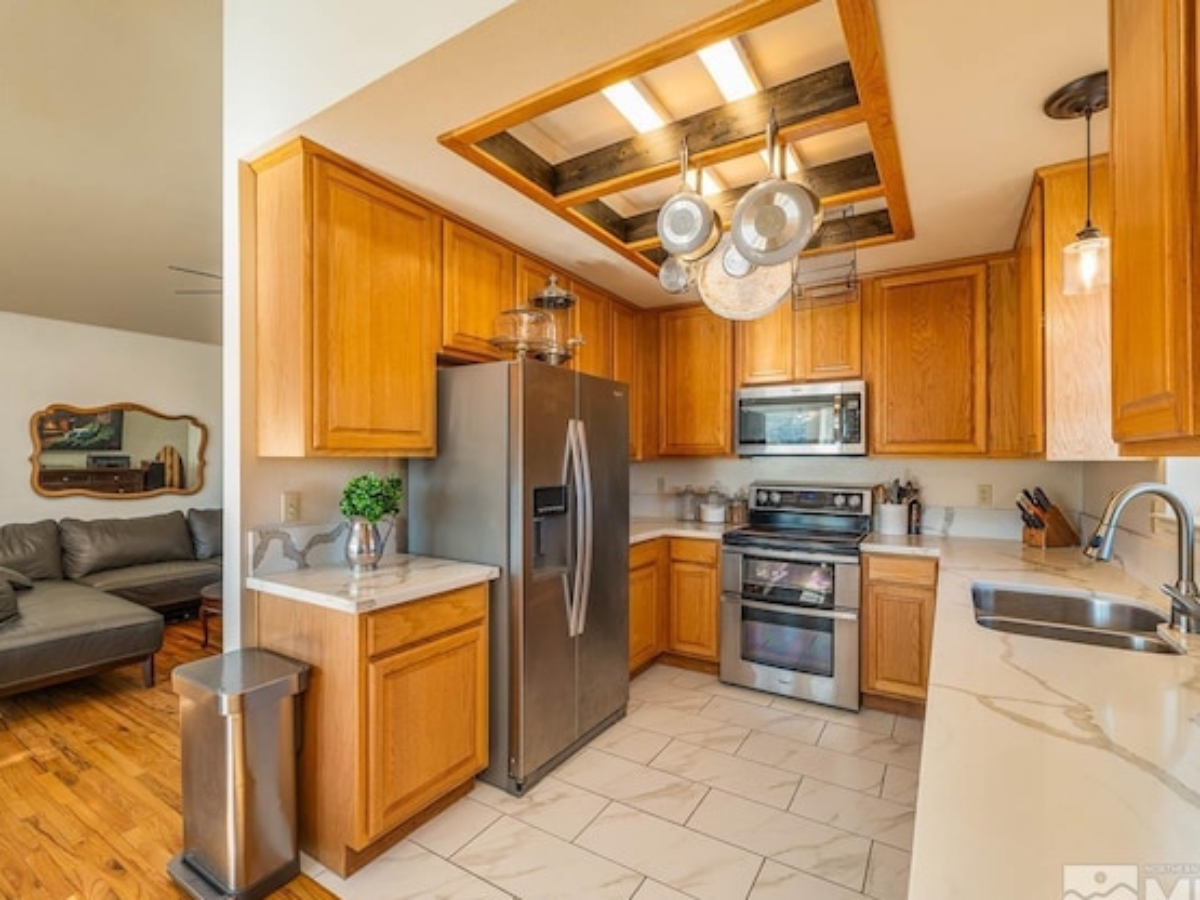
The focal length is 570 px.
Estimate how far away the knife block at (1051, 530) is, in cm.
275.8
